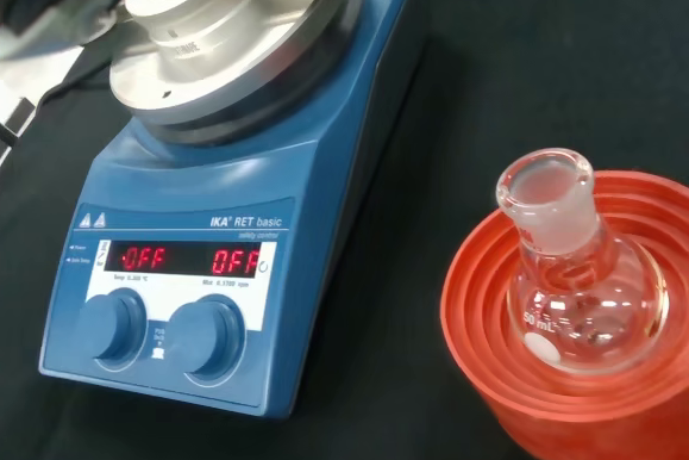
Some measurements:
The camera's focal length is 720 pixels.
Of the two upright gridlines in a rule-of-thirds overlay, which one, left or right, is closer to the red ribbed stand near column 611, row 427?
Right.
Of left or right, which half of the picture lacks the bulb?
Left.
Compared with panning left, does panning the camera right carry less or more chance of the bulb blocking the middle of the view?
More.
